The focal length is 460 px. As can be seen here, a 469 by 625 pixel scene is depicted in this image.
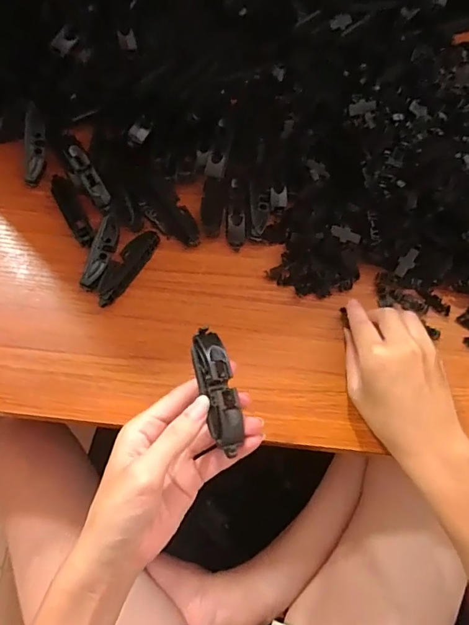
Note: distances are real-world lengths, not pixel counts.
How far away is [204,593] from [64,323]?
37.2 cm

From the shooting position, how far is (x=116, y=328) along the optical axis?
1.311 ft

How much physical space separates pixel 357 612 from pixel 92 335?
373 millimetres

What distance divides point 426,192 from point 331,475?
31.8 cm

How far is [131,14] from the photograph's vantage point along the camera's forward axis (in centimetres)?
45.4

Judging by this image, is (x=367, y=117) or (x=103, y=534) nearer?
(x=103, y=534)

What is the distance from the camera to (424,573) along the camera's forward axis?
1.389 feet

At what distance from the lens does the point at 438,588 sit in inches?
16.56

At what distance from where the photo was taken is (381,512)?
458 mm

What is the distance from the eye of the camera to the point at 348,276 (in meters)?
0.403

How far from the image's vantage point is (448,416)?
0.312 metres

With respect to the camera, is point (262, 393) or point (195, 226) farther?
point (195, 226)

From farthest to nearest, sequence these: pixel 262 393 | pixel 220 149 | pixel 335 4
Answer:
pixel 335 4
pixel 220 149
pixel 262 393

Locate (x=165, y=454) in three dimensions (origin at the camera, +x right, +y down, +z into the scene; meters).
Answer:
(-0.040, 0.082, 0.263)

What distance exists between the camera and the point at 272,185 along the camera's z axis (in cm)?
42.5

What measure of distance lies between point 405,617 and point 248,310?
1.074ft

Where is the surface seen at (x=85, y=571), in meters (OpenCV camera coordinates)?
(-0.084, 0.146, 0.258)

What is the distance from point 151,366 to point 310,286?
6.12 inches

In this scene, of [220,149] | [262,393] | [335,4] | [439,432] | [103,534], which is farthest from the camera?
[335,4]

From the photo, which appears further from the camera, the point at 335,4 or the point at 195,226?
the point at 335,4

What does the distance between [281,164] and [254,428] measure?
252 millimetres

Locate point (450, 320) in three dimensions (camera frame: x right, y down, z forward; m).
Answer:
(0.189, 0.007, 0.399)

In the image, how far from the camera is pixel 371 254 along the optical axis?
0.406 m
